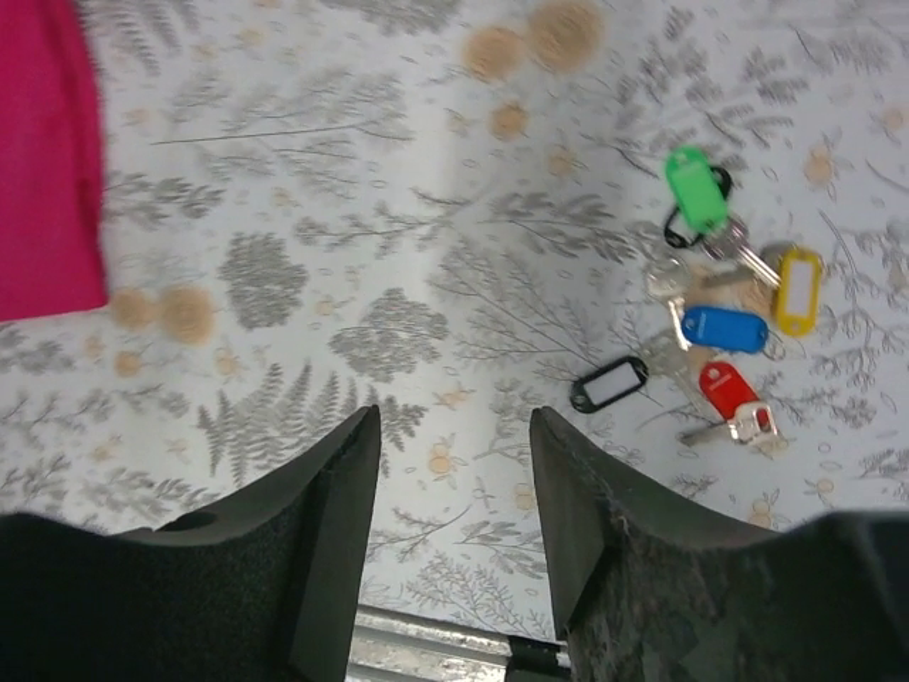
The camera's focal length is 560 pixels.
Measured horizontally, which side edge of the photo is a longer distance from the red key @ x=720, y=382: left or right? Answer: Left.
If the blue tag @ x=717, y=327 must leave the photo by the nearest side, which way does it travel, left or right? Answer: Right.
